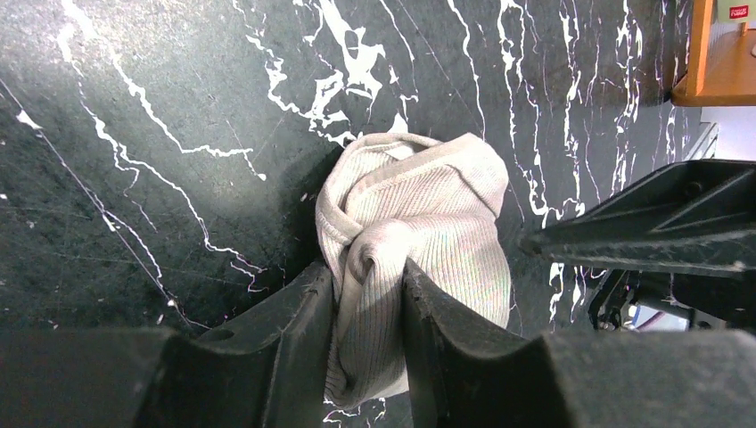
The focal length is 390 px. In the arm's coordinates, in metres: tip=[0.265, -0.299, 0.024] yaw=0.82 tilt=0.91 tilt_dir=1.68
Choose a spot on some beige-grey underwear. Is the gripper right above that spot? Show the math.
Beige-grey underwear: at (419, 224)
Spot straight below the gripper: (347, 256)
Error right in the picture: about 0.015 m
Error up in the picture: about 0.016 m
Picture right, in the arm's axes = (cos(yaw), sin(yaw)) = (cos(0.82), sin(0.82)) = (0.682, 0.731)
Picture up, in the arm's axes = (-sin(yaw), cos(yaw)) = (-0.731, 0.682)
Move = error right * picture right + error up * picture up = 0.015 * (0.682, 0.731) + 0.016 * (-0.731, 0.682) = (-0.001, 0.022) m
New position = tip + move = (0.265, -0.299) + (-0.001, 0.022) = (0.264, -0.277) m
Length of the move = sqrt((-0.001)^2 + 0.022^2) = 0.022 m
Lined up (within 0.02 m)? 0.022 >= 0.02, so no
